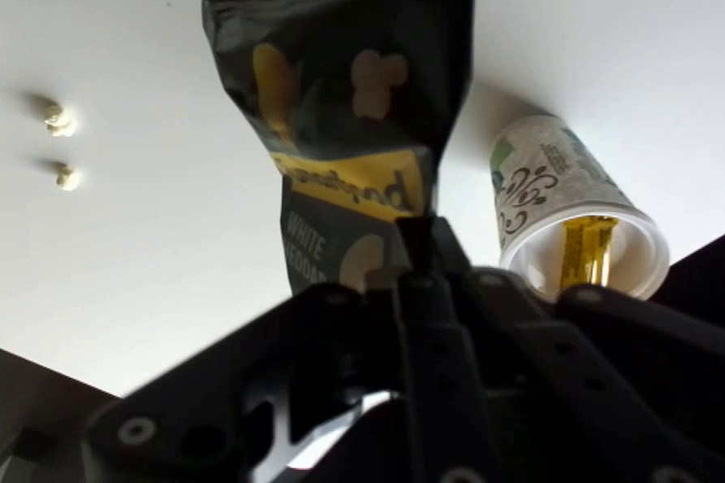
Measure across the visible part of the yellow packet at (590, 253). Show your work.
Physical size ≈ 2.4 cm
Edge pixels: (563, 252), (609, 255)
Apparent size = √((609 − 563)² + (255 − 252)²) = 46 px
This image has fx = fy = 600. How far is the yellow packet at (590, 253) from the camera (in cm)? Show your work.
Distance = focal length × physical size ÷ apparent size = 600 × 2.4 ÷ 46 = 31.3 cm
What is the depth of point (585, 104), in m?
0.401
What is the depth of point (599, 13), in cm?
36.2
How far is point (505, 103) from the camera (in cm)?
40.5
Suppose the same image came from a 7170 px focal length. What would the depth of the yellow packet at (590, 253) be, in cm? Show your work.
Distance = focal length × physical size ÷ apparent size = 7170 × 2.4 ÷ 46 = 374.1 cm
